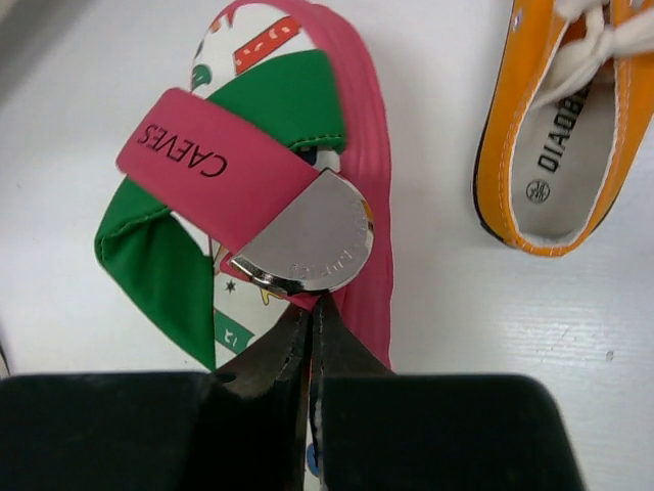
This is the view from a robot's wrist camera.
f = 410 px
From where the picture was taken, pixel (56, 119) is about 31 cm away.
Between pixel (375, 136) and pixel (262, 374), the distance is 13 cm.
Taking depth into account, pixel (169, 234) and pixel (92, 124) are 18 cm apart.
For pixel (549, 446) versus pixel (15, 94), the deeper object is pixel (15, 94).
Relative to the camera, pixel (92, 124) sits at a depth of 30 cm.
